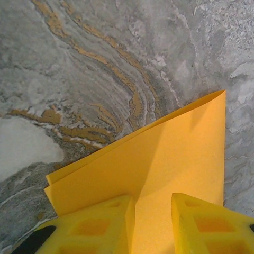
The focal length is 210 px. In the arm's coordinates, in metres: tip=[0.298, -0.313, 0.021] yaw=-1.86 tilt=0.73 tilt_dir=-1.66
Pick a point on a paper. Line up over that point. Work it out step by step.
Paper: at (188, 153)
Spot straight below the gripper: (144, 200)
Offset right in the image ≈ 0.028 m
Offset up in the image ≈ 0.016 m
Image right, in the arm's axes = (cos(yaw), sin(yaw)) = (cos(-1.86), sin(-1.86)) = (-0.285, -0.958)
Image up, in the arm's axes = (-sin(yaw), cos(yaw)) = (0.958, -0.285)
Move = offset right · image right + offset up · image up = 0.028 · (-0.285, -0.958) + 0.016 · (0.958, -0.285) = (0.007, -0.031) m
Goal = tip + move = (0.298, -0.313) + (0.007, -0.031) = (0.305, -0.344) m
Length of the move = √(0.007² + (-0.031)²) = 0.032 m
Lined up already (within 0.02 m)? 0.032 ≥ 0.02, so no
